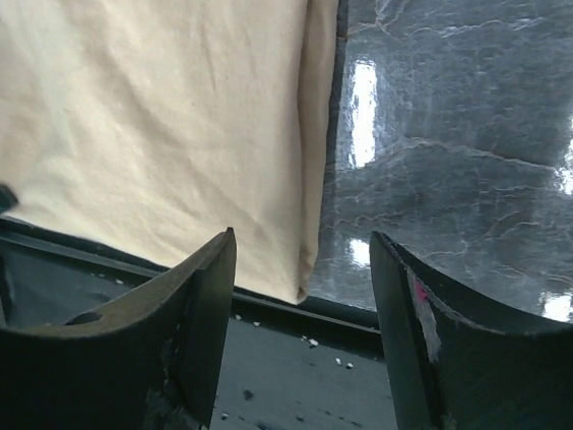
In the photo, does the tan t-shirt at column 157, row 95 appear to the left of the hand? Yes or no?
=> yes
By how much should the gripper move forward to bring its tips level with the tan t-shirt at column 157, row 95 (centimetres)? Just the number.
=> 6.4
